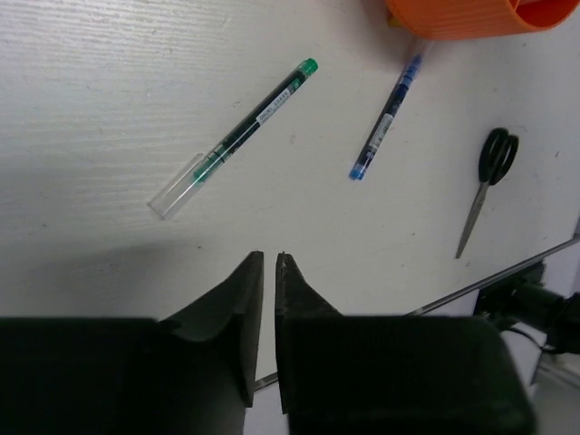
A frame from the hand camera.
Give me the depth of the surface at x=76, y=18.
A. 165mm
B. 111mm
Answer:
A
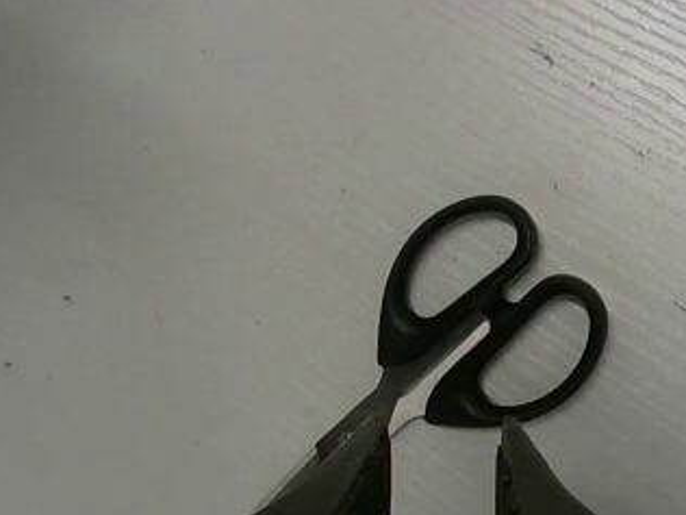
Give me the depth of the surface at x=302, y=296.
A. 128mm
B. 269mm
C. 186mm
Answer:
B
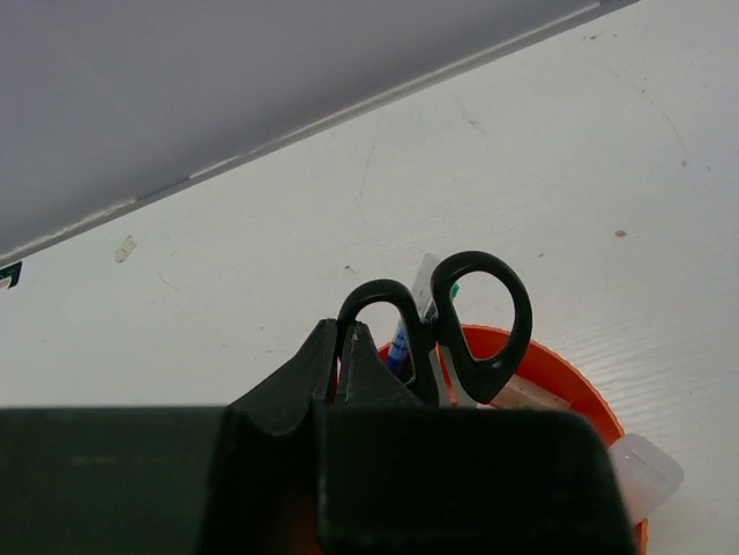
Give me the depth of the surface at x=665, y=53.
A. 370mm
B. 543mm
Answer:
A
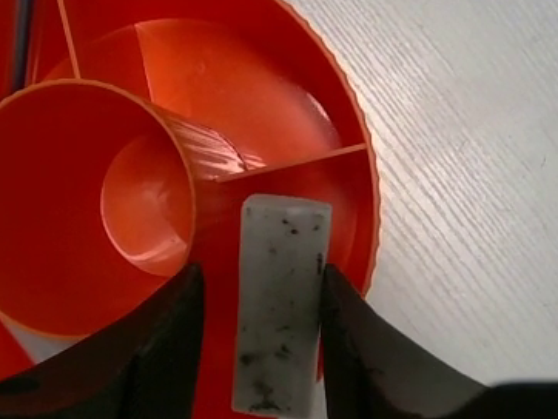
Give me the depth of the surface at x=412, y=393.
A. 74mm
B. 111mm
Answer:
A
